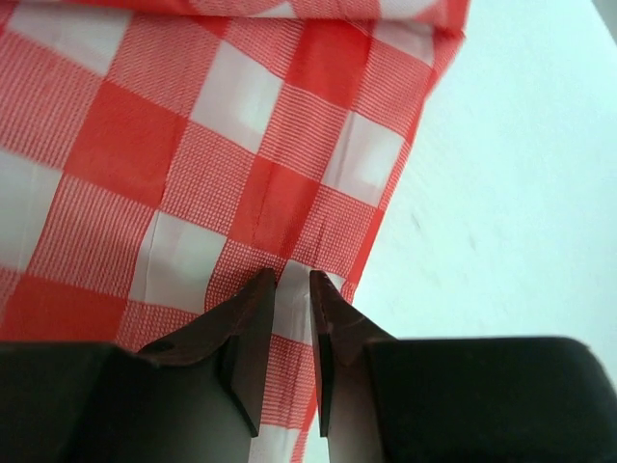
In this wrist-cam shot, is the cloth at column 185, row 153 on the left or the right side of the fingers? Answer: left
What forward advance puts the fingertips level with the cloth? A rough figure will do. Write numbers in words. Answer: one inch
